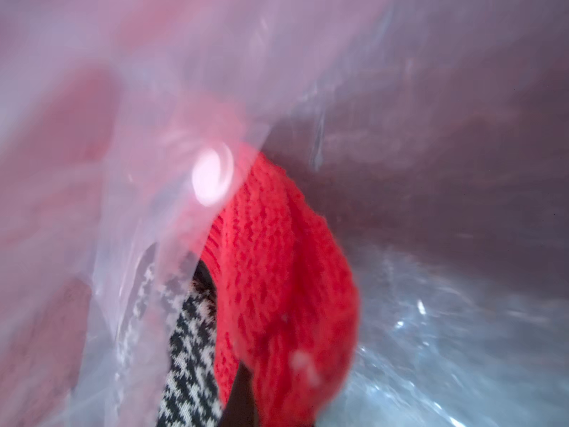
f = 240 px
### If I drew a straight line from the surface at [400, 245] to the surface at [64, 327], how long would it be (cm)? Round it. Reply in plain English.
The distance is about 70 cm.

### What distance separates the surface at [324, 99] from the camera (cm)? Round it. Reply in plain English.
Around 19 cm.

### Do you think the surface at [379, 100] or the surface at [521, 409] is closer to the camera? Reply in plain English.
It's the surface at [521, 409].

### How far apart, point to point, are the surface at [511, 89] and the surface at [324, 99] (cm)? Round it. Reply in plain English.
Around 10 cm, point to point.

